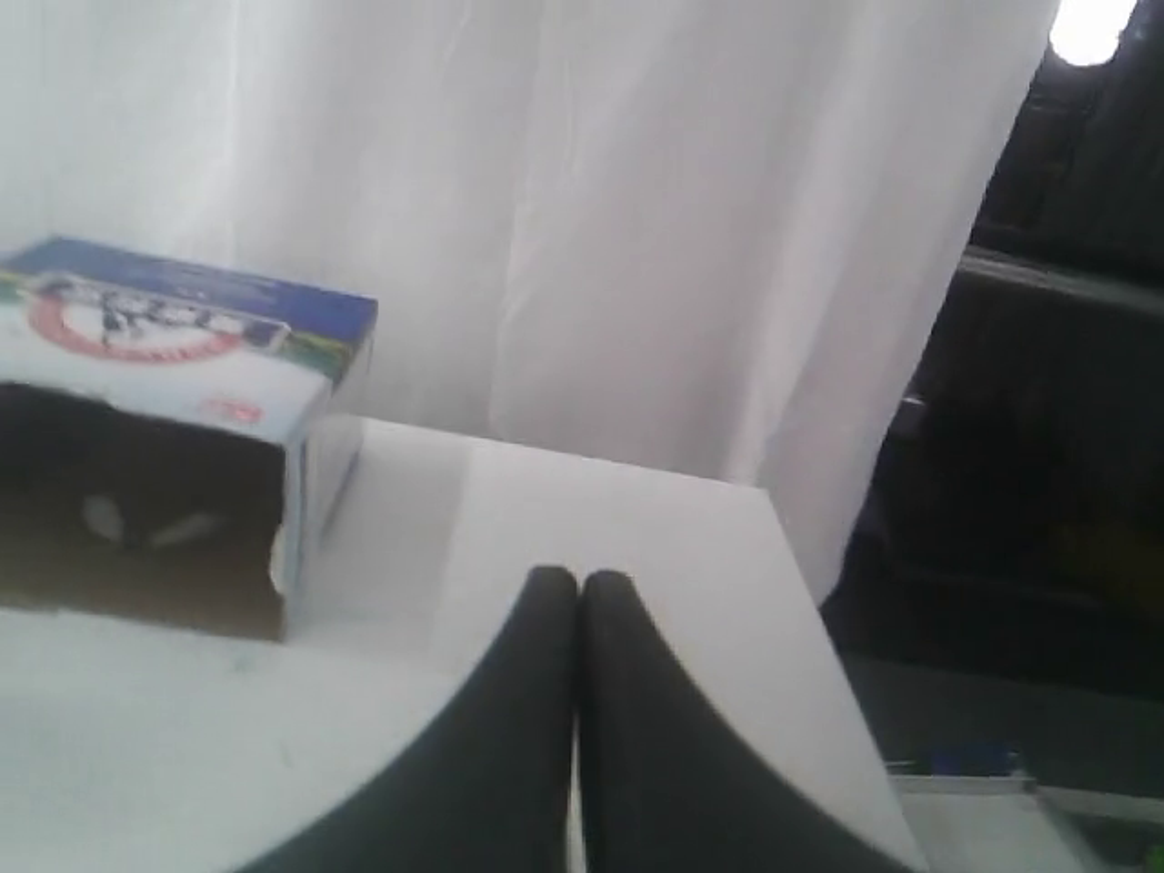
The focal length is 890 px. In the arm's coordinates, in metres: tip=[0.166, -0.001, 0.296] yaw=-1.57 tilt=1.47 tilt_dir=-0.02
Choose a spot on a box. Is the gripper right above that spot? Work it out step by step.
Box: pixel (184, 431)
Where the gripper would land: below the image
Offset right in the image ≈ -0.178 m
Offset up in the image ≈ 0.322 m
Image right, in the arm's axes = (cos(yaw), sin(yaw)) = (cos(-1.57), sin(-1.57)) = (0.001, -1.000)
Image up, in the arm's axes = (-sin(yaw), cos(yaw)) = (1.000, 0.001)
Move = offset right · image right + offset up · image up = -0.178 · (0.001, -1.000) + 0.322 · (1.000, 0.001) = (0.322, 0.178) m
New position = tip + move = (0.166, -0.001) + (0.322, 0.178) = (0.488, 0.177) m
Distance to move = √(0.322² + 0.178²) = 0.368 m
Lined up (within 0.02 m)? 0.368 ≥ 0.02, so no
